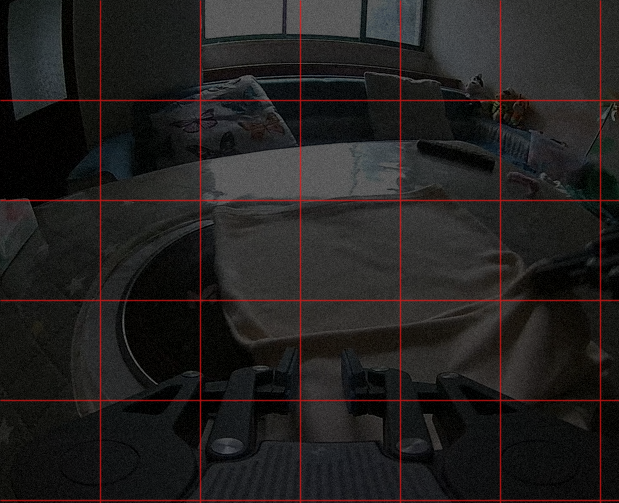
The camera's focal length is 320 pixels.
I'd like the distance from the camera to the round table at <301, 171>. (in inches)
18.6 inches
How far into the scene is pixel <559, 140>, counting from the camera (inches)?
59.9 inches
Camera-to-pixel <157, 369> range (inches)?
7.6 inches
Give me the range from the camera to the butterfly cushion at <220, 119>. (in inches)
55.4 inches
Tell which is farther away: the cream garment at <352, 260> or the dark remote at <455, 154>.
the dark remote
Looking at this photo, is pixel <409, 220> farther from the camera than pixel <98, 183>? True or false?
false
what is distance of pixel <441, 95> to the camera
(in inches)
74.2 inches
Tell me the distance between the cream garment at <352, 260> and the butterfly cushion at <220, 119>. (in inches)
54.2 inches
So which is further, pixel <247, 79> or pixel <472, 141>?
pixel <472, 141>
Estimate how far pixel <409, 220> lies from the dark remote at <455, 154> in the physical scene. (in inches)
13.1 inches
